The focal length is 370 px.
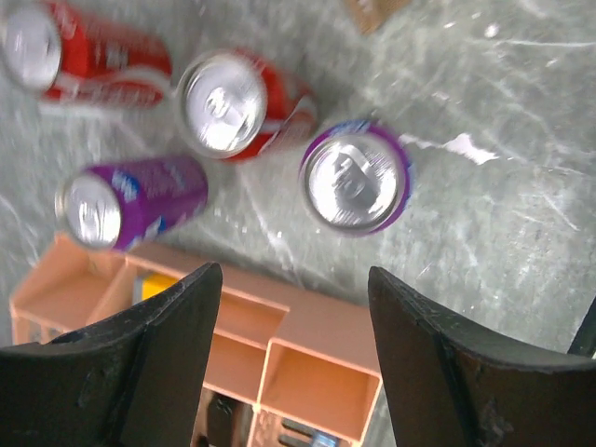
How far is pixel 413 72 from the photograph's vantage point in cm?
27.5

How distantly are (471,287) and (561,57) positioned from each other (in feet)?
0.592

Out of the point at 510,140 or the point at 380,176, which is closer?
the point at 380,176

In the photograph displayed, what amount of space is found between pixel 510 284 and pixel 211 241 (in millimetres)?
268

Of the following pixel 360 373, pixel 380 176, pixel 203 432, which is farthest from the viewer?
pixel 203 432

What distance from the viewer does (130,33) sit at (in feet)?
0.905

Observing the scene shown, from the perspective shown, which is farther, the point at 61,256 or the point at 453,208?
the point at 61,256

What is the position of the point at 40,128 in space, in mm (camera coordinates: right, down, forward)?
(-269, -103, 378)

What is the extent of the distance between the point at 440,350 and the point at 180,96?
0.626 ft

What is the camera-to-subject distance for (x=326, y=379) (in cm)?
32.4

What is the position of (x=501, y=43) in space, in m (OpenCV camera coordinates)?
(0.145, -0.129, 0.255)

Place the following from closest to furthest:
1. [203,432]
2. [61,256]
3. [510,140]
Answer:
[510,140] → [61,256] → [203,432]

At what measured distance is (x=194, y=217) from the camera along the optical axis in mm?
340

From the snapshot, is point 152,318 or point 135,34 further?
point 135,34

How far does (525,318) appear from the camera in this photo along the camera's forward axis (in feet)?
0.985

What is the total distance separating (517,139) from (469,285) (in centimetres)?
12.2

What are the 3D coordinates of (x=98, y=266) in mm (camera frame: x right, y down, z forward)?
(-221, 45, 403)

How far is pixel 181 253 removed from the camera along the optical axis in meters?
0.367

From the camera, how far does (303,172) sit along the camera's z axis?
203 mm

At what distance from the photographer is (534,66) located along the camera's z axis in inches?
10.00

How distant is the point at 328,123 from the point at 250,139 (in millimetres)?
115

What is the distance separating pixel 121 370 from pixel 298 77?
10.64 inches

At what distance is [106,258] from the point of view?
0.396 metres
